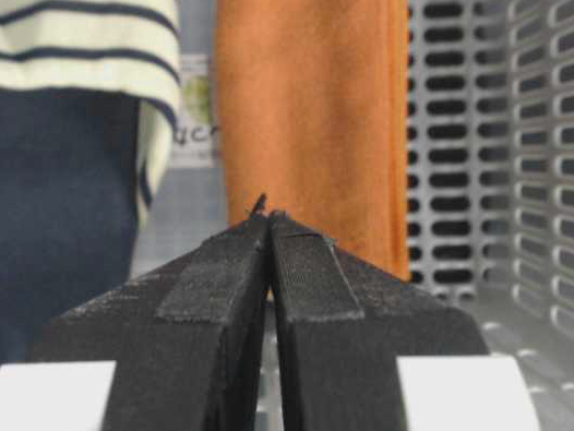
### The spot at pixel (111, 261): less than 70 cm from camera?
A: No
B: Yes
B

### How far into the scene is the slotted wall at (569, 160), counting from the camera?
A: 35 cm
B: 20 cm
A

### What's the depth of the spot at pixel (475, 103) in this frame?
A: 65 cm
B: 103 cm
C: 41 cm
C

